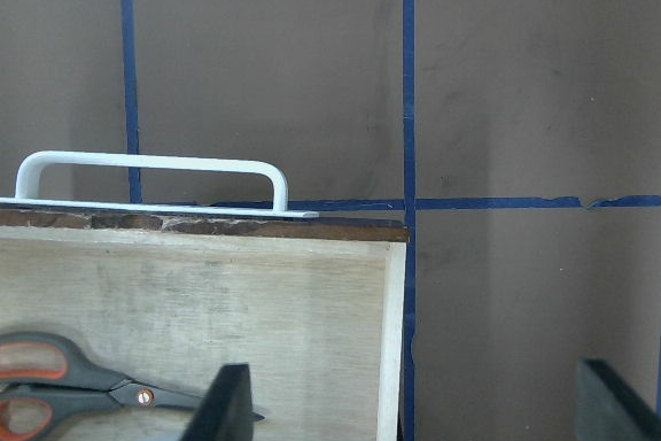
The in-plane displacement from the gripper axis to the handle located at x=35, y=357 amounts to 23 centimetres left and 8 centimetres down.
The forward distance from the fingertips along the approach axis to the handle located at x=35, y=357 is 18 centimetres.
